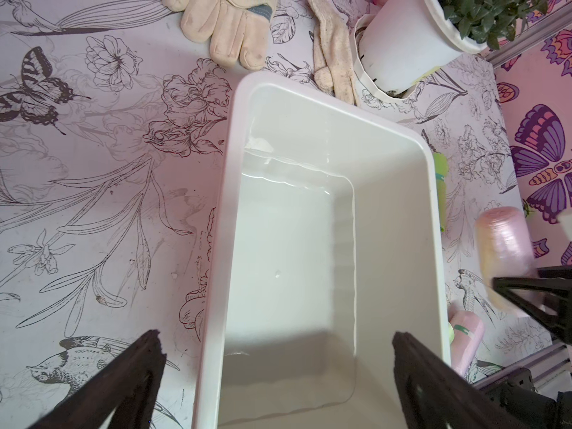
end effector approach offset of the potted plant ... 34 cm.
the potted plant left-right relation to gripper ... Right.
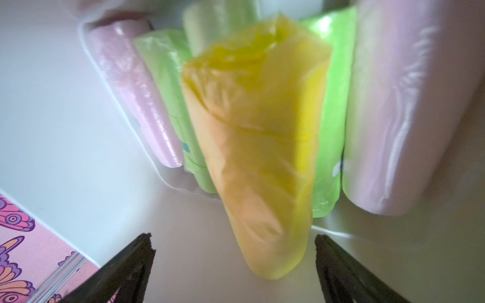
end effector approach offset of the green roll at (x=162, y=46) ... 7 cm.
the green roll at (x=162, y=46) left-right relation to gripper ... Left.
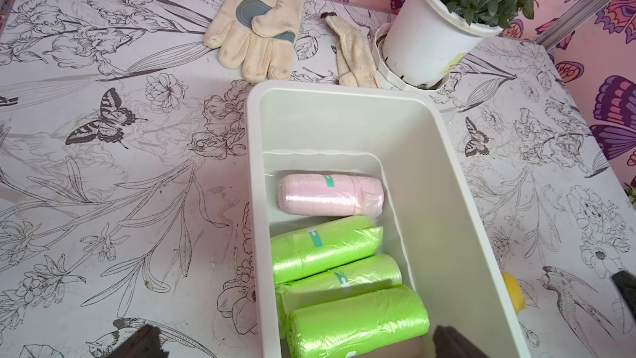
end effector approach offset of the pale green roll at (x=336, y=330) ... 11 cm.
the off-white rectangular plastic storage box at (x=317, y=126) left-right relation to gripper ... Right.
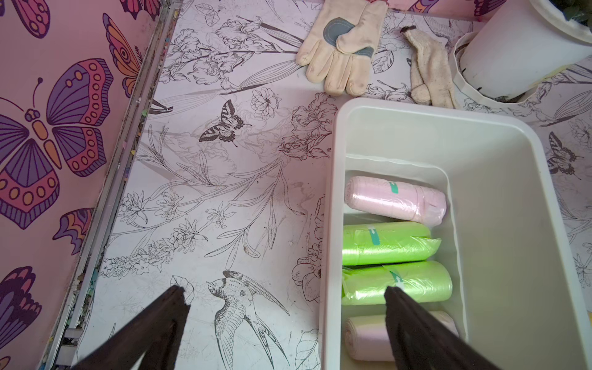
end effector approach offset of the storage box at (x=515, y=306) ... 7 cm.
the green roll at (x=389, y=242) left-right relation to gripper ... Right.
